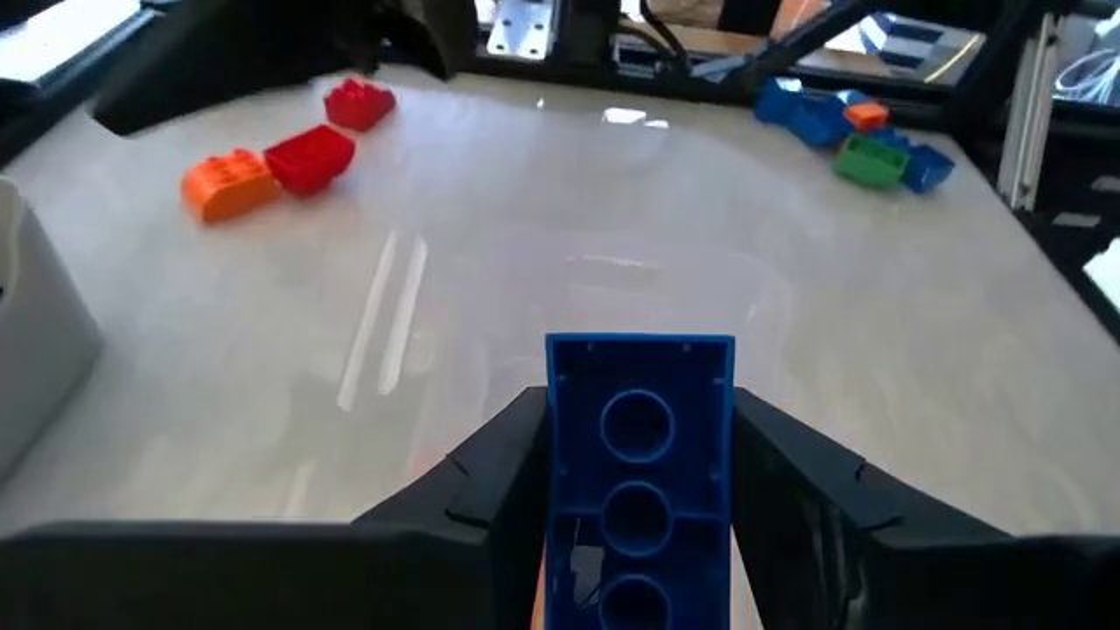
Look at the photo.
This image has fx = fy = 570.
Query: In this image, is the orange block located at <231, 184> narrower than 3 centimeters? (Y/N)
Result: N
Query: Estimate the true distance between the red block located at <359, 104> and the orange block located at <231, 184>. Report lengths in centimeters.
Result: 12 centimeters
